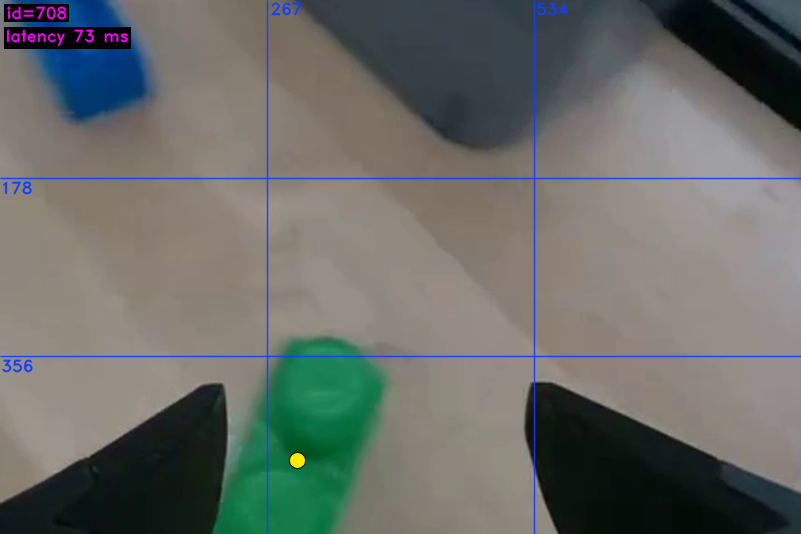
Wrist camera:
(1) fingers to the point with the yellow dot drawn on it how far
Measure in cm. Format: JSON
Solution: {"answer_cm": 4.4}
